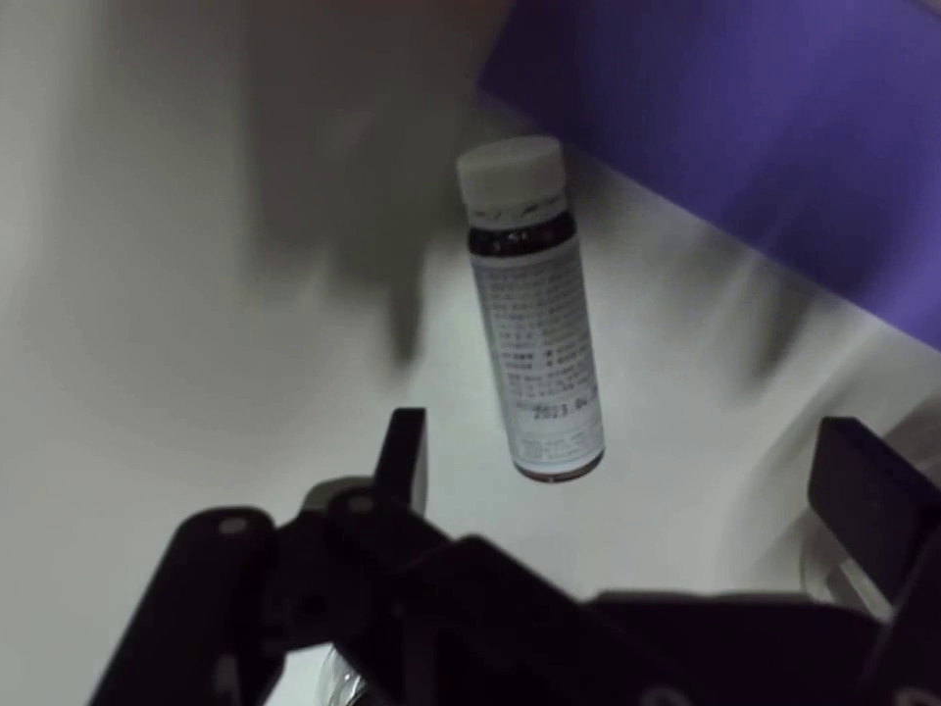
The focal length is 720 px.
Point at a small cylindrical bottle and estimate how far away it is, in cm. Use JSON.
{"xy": [521, 226], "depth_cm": 14.7}
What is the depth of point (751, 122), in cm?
15.6
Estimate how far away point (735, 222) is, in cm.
16.7
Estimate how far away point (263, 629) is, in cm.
11.0
